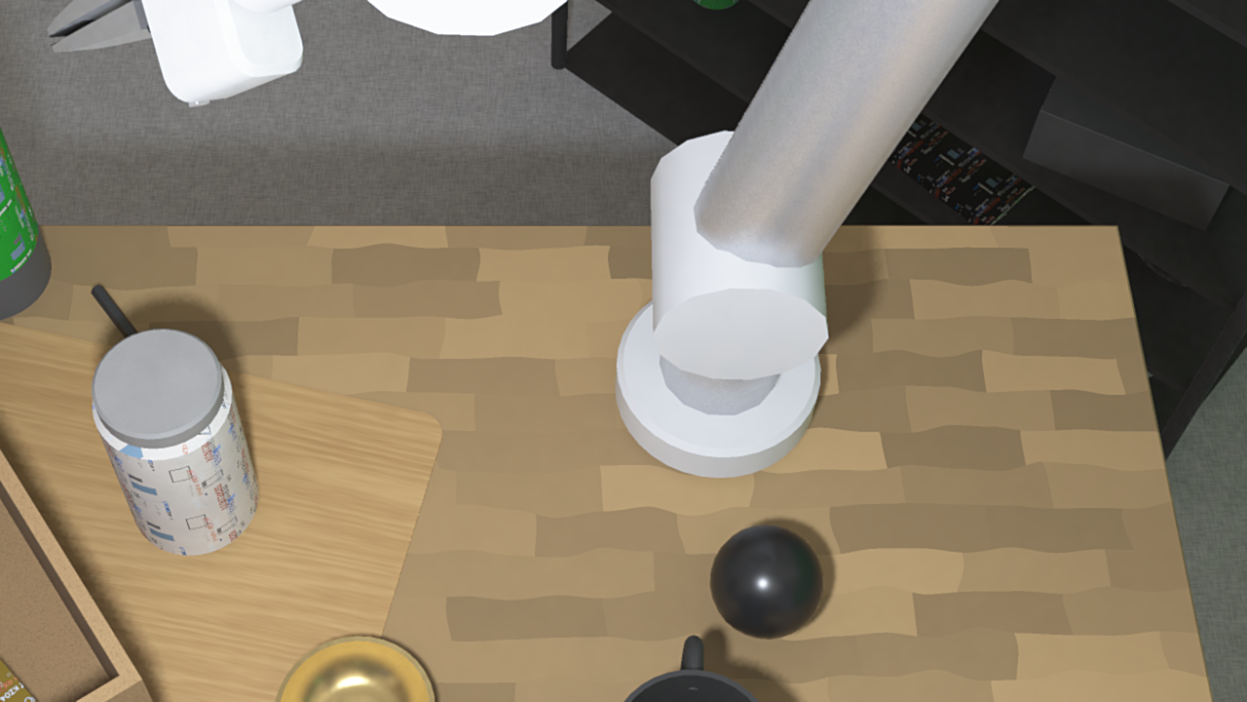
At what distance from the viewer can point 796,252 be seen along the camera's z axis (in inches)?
39.54

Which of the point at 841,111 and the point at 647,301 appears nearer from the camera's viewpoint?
the point at 841,111

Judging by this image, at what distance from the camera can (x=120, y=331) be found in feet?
3.94

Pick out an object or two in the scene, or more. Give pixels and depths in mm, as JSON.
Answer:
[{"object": "ball", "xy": [767, 581], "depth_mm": 1066}]

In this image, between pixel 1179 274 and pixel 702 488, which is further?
pixel 1179 274

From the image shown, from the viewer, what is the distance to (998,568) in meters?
1.15

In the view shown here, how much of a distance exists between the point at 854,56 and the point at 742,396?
0.31m

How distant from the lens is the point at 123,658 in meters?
0.91

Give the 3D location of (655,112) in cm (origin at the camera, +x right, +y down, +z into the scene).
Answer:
(3.7, -28.1, 221.5)

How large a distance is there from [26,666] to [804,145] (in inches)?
21.24

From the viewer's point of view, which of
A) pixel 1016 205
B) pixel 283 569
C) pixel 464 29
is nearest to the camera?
pixel 464 29

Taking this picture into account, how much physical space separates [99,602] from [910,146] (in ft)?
3.74

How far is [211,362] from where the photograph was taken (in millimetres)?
1027

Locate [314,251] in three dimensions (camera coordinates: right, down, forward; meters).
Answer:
(-0.205, -0.066, 1.245)

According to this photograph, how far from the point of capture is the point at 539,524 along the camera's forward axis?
1.15 meters

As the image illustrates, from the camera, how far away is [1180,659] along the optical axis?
3.676 ft

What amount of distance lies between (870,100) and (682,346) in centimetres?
21.5

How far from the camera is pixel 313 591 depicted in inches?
44.00
